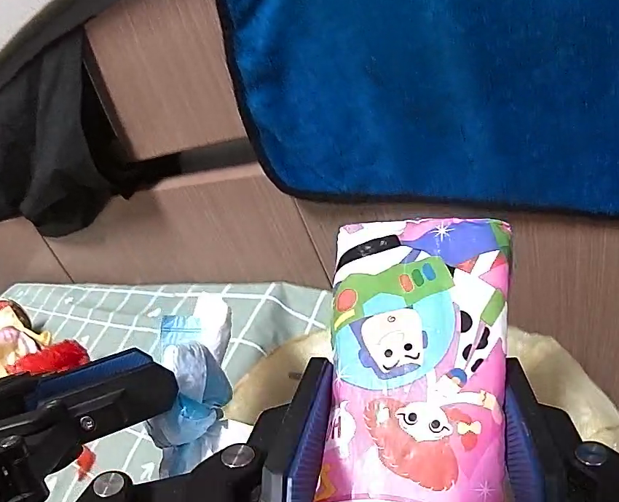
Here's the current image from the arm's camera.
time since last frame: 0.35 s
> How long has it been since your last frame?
It has been 0.35 s since my last frame.
> What's the straight distance from the point at (568, 378) over to the cartoon-printed Kleenex tissue pack at (414, 341)? I need it in centimeters.
about 14.6 cm
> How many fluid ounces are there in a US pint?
16 fluid ounces
> Checking: how far is the cartoon-printed Kleenex tissue pack at (414, 341) from my camera right now? I need it in centimeters.
about 10.1 cm
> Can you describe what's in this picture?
Black gripper fingers hold a pink, cartoon-printed pack upside down, with a green checked cloth, a crumpled blue and white item, wood-look panels and a hanging blue cloth around it.
> I need the depth offset of the spot at (285, 293) relative to the spot at (452, 347), please. I need it in centimeters.
about 28.3 cm
> Is the spot at (119, 441) nearer to the camera than the point at (568, 378), or the other way round?
the point at (568, 378)
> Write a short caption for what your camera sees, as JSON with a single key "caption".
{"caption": "A gripper holding a colourful cartoon-printed pack above a checked cloth"}
